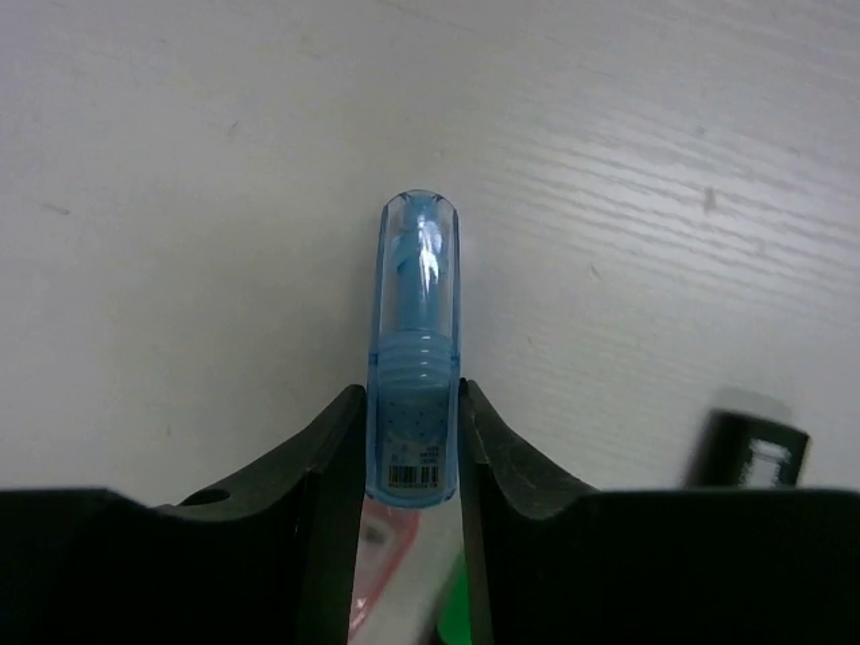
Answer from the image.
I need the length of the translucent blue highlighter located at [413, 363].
80 millimetres.
